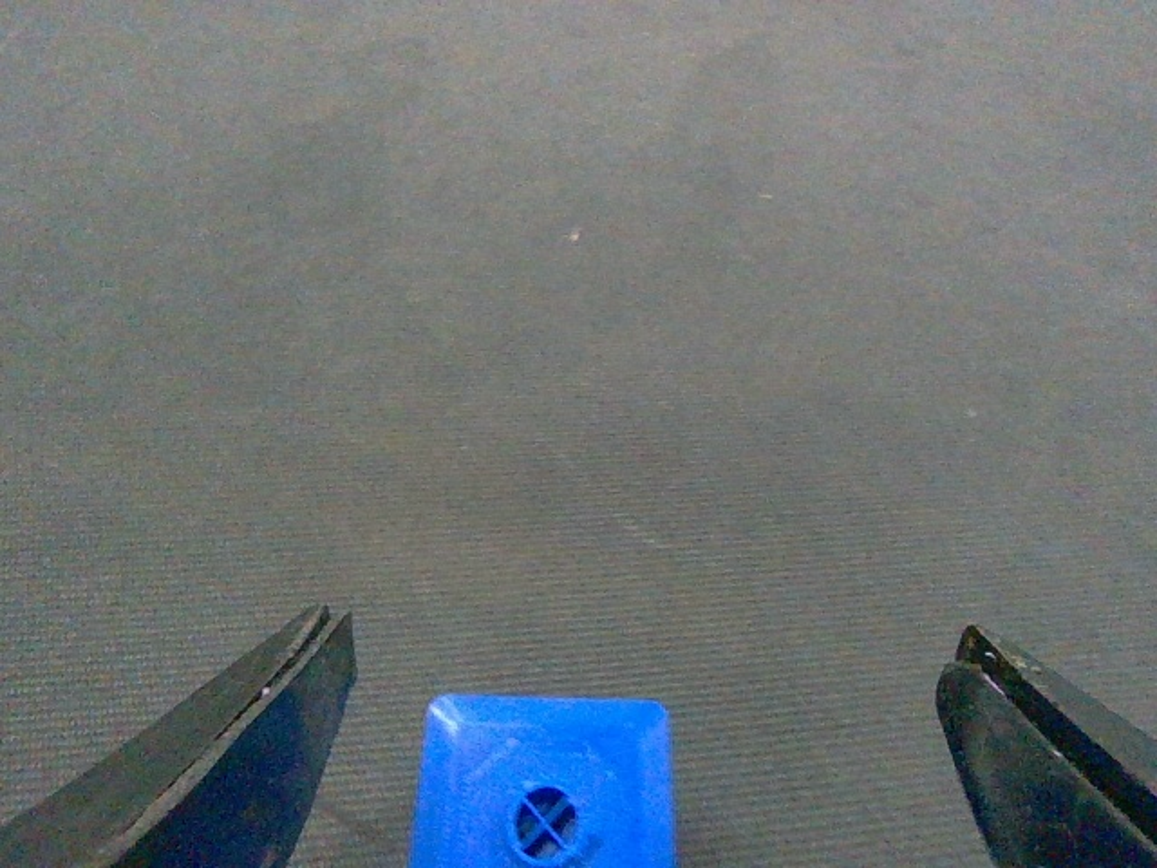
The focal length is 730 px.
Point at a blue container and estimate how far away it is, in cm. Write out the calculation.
Location: (532, 782)
Edges: (420, 781), (671, 781)
Apparent span = 671 − 420 = 251 px
Real span ≈ 4.0 cm
Distance = focal length × real span ÷ apparent span = 730 × 4.0 ÷ 251 = 11.6 cm
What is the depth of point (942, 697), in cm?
10.6
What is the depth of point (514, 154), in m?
0.342
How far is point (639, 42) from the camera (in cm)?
41.9
